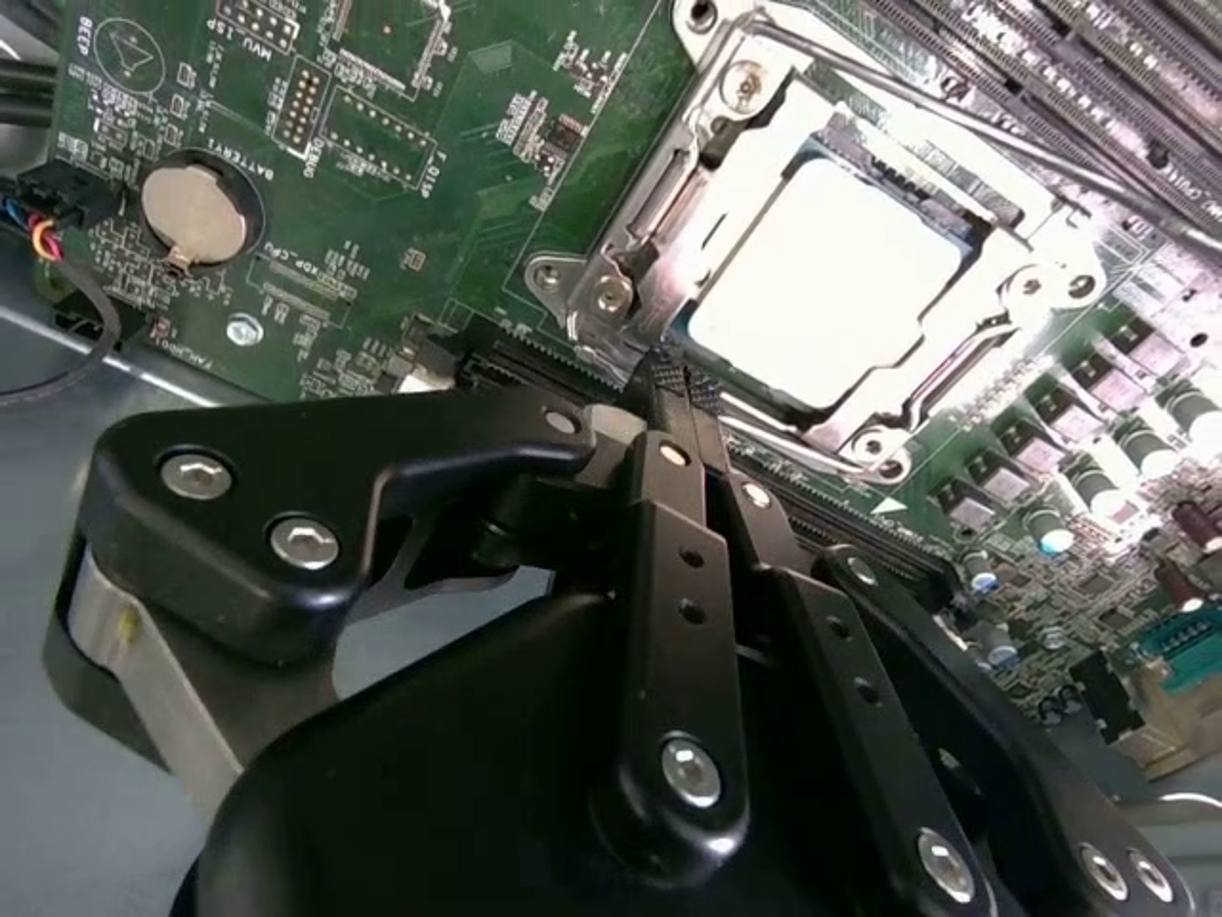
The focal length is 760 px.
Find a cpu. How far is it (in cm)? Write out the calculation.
Pixel: (841, 287)
Edge pixels: (768, 384), (885, 196)
Span in the image = sqrt((885 - 768)^2 + (384 - 196)^2) = 221 px
Physical span: about 4.3 cm
Distance = focal length * physical span / span in the image = 760 * 4.3 / 221 = 14.8 cm
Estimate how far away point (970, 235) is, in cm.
14.4
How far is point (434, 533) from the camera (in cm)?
10.6
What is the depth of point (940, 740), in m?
0.10
